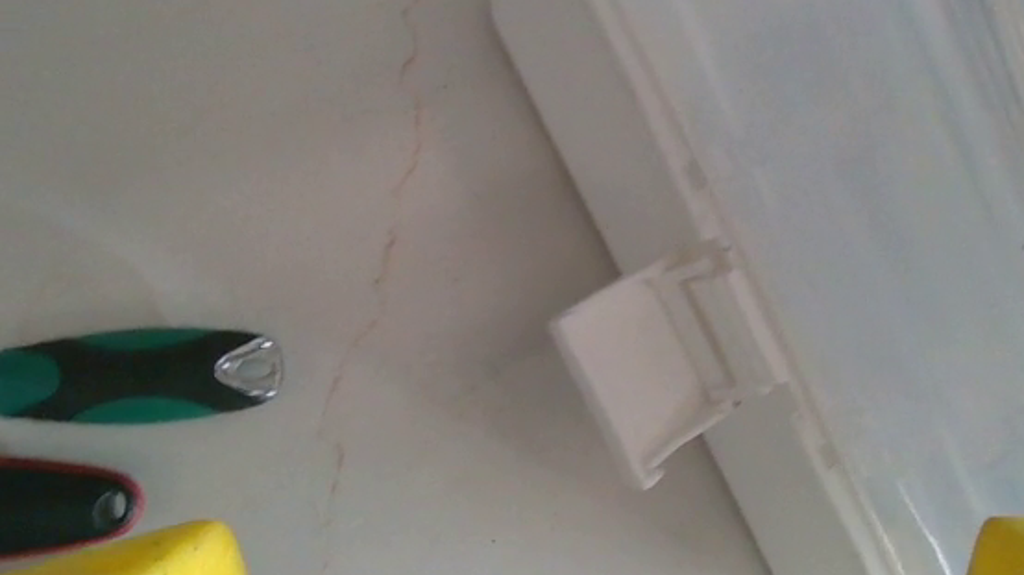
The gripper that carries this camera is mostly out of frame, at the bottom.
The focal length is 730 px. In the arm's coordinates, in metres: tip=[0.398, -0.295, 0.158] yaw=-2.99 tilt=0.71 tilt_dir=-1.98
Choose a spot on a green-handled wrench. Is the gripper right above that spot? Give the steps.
Green-handled wrench: pixel (141, 376)
Where the gripper would land: (413, 463)
Error right in the picture ≈ -0.069 m
Error up in the picture ≈ 0.026 m
Picture right, in the arm's axes = (cos(yaw), sin(yaw)) = (cos(-2.99), sin(-2.99)) = (-0.989, -0.151)
Picture up, in the arm's axes = (-sin(yaw), cos(yaw)) = (0.151, -0.989)
Move = error right × picture right + error up × picture up = -0.069 × (-0.989, -0.151) + 0.026 × (0.151, -0.989) = (0.072, -0.015) m
Goal = tip + move = (0.398, -0.295) + (0.072, -0.015) = (0.470, -0.310) m
Length of the move = √(0.072² + (-0.015)²) = 0.074 m
Lined up (within 0.02 m)? 0.074 ≥ 0.02, so no
